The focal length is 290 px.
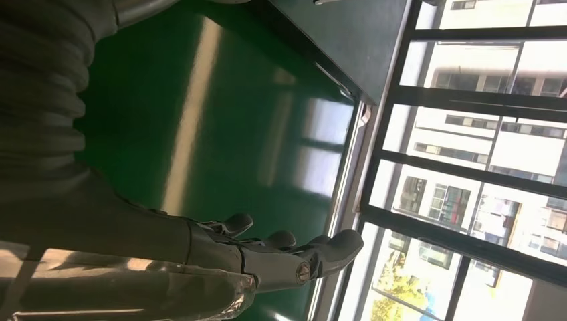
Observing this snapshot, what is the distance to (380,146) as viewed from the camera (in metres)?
2.41

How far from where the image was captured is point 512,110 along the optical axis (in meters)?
1.96

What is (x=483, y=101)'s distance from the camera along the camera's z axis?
2043 mm

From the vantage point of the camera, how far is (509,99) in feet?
6.44
